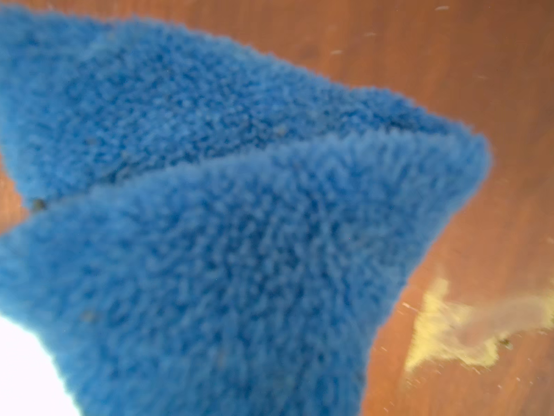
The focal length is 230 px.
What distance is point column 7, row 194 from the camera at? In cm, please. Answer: Roughly 8.5 centimeters from the viewpoint.
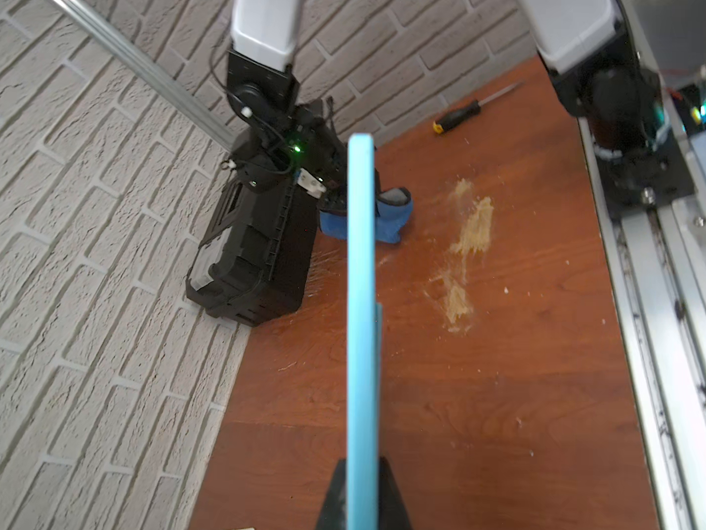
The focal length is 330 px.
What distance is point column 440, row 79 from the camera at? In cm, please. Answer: Roughly 64.6 centimeters from the viewpoint.
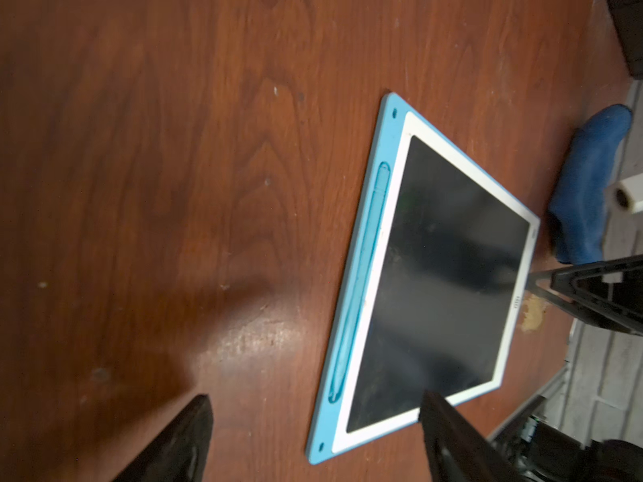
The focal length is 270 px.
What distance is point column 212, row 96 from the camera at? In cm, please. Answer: Roughly 9.2 centimeters from the viewpoint.
